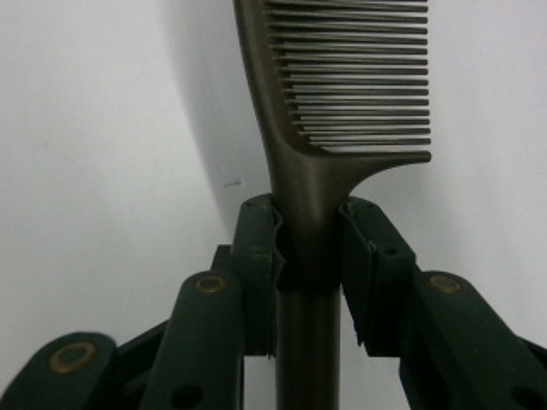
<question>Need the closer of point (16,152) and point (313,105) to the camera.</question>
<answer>point (313,105)</answer>
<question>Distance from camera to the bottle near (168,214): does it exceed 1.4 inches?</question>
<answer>I don't see a bottle.</answer>
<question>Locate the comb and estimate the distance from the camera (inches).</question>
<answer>(341,94), 3 inches</answer>
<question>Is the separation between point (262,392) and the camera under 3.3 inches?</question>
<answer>no</answer>
